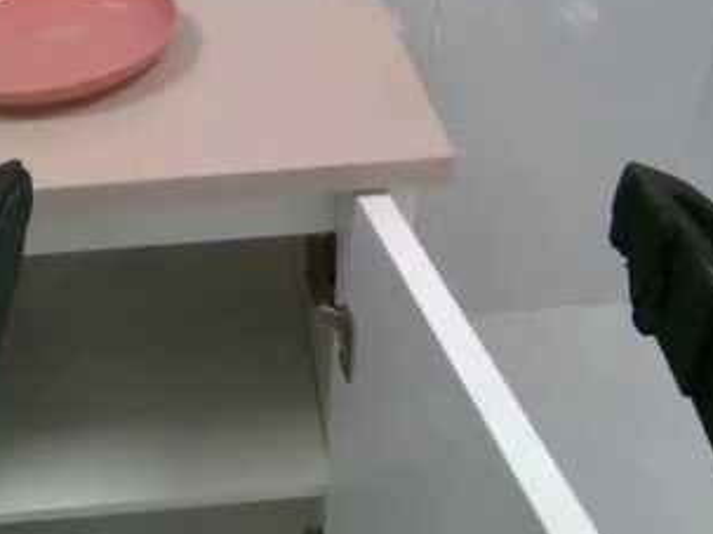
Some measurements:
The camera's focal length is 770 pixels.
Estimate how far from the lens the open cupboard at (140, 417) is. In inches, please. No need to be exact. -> 27 inches
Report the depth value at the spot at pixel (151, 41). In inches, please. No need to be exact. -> 18 inches
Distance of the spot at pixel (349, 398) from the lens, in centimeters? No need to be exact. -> 51 centimeters
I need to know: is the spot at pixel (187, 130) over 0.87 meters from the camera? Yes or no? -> no
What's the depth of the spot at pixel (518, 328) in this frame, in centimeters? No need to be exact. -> 130 centimeters
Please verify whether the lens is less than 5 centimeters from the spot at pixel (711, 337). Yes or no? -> no
